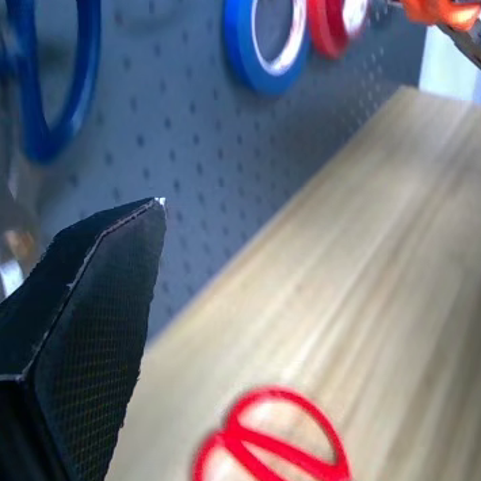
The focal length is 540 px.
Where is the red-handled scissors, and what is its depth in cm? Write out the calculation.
Position in the image: (236, 436)
Edges: (207, 438), (339, 438)
Span in pixels = 339 - 207 = 132 px
Physical span ~ 7.9 cm
Distance = focal length * physical span / span in pixels = 540 * 7.9 / 132 = 32.3 cm
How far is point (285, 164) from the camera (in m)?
0.486
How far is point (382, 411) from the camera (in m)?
0.342
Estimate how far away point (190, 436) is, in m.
0.324
